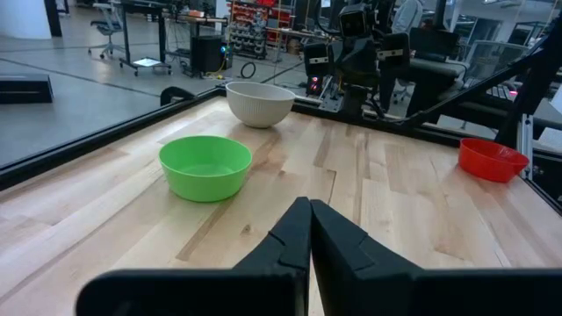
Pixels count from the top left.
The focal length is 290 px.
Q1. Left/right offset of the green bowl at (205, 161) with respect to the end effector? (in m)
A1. Probably 0.127 metres left.

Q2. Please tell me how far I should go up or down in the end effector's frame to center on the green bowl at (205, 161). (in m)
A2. Shift 0.091 metres down.

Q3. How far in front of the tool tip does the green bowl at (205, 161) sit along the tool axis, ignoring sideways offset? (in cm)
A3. About 30.3 centimetres.

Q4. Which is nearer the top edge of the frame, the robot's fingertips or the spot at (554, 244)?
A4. The robot's fingertips are nearer the top of the frame than the spot at (554, 244).

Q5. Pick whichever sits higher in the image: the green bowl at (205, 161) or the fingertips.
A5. The green bowl at (205, 161) is higher in the image.

